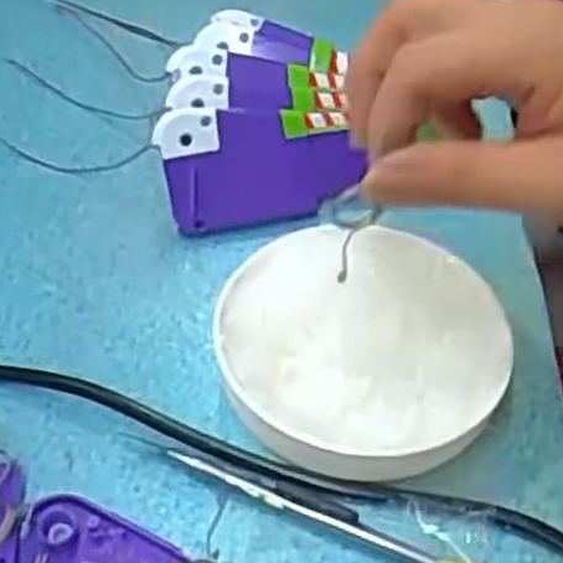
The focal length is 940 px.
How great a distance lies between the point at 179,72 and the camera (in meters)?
0.433

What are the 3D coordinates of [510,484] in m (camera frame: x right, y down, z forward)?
(0.081, 0.072, 0.334)

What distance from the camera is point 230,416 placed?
1.135ft

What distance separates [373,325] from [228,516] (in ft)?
0.295

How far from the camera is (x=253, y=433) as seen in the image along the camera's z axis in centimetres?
33.9

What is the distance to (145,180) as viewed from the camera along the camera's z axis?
432 millimetres

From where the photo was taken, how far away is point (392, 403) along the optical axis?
34.8 centimetres

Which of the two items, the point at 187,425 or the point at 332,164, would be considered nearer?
the point at 187,425

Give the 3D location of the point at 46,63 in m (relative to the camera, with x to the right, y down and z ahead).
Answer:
(-0.121, -0.112, 0.486)

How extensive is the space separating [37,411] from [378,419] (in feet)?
0.416

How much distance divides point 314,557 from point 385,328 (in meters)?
0.091

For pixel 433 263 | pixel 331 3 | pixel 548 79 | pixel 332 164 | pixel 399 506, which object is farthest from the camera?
pixel 331 3

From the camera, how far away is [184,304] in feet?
1.264

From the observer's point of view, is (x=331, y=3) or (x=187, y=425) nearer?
(x=187, y=425)

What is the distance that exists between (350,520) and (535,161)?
0.131 metres

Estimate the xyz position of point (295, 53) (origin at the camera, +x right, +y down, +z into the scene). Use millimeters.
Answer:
(7, -108, 449)

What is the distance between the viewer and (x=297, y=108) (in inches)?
16.22

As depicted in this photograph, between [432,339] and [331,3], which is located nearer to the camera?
[432,339]

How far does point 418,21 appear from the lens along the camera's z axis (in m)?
0.292

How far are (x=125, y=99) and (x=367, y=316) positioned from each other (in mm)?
182

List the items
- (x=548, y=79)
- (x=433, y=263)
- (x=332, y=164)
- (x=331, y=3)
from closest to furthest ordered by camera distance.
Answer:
(x=548, y=79), (x=433, y=263), (x=332, y=164), (x=331, y=3)

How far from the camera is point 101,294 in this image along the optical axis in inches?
15.35

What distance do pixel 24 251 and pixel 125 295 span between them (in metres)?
0.052
